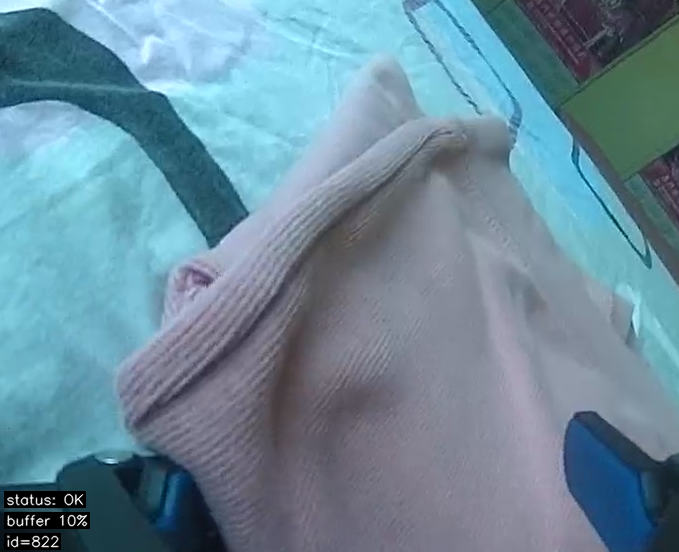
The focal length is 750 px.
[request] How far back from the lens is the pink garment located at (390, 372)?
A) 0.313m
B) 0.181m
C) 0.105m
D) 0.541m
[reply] B
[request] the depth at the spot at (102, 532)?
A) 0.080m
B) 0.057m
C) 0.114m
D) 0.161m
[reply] A
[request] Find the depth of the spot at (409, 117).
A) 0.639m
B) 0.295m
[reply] B
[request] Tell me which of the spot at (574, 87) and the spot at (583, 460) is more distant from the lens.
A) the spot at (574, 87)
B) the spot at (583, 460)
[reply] A
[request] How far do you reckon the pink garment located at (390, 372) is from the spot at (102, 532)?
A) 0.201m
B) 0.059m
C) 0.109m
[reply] C
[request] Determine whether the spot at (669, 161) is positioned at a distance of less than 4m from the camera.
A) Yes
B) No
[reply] A
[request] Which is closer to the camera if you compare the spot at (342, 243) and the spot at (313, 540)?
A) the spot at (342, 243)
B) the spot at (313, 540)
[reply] B
